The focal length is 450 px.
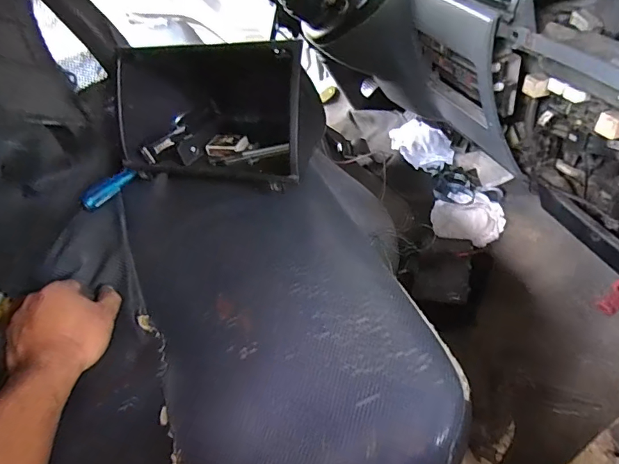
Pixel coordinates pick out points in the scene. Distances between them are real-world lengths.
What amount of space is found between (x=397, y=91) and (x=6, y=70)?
0.747m

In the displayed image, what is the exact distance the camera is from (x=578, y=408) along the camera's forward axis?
2.405 feet

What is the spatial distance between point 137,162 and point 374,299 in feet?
1.405

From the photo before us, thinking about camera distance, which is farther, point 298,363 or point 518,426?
point 518,426

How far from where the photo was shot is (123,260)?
2.033 feet

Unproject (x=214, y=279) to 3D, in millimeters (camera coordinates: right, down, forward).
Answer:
(-114, 59, 553)

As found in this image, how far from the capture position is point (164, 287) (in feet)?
1.875

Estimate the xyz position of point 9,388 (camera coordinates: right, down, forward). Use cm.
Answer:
(-28.2, 14.9, 43.4)

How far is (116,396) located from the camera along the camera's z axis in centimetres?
46.8

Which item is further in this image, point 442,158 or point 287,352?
point 442,158

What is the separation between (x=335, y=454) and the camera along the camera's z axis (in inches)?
15.14

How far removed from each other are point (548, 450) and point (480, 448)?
0.113 m

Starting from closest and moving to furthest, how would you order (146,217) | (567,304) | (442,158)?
(146,217)
(567,304)
(442,158)

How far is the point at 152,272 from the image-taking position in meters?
0.593

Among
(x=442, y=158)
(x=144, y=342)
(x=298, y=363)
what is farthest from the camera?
(x=442, y=158)

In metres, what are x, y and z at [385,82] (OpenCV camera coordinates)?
(0.181, -0.345, 1.068)

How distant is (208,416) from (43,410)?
0.149 metres

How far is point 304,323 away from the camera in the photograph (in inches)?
18.61

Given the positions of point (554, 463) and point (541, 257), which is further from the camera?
point (541, 257)

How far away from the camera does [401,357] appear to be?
16.58 inches

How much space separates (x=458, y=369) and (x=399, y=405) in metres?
0.071

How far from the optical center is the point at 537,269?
0.895 metres

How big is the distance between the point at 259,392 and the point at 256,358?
3.9cm
